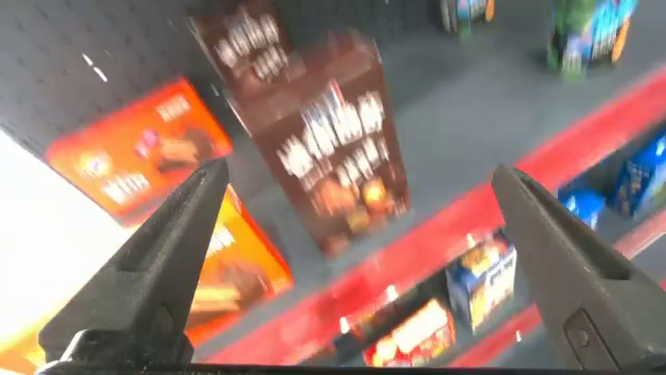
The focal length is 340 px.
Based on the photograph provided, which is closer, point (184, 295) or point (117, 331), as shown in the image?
point (117, 331)

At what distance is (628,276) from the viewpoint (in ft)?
0.244

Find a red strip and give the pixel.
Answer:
(437, 234)

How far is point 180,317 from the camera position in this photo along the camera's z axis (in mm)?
84

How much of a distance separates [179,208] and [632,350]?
0.104 meters

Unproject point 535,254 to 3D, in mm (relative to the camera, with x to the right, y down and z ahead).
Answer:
(55, 17, 93)

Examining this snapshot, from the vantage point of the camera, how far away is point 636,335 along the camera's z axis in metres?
0.062

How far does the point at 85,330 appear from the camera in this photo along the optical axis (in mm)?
61

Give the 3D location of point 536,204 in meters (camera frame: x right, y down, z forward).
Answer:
(0.055, 0.004, 0.093)

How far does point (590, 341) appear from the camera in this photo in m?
0.072

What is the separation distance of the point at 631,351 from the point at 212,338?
273 millimetres

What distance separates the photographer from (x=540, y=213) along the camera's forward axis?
0.090m

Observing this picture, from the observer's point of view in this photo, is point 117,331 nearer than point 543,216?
Yes

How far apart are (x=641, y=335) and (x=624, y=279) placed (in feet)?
0.053

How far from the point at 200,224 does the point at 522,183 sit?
94 mm

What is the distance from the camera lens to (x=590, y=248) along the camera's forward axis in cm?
8.2

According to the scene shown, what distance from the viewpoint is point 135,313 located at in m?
0.065
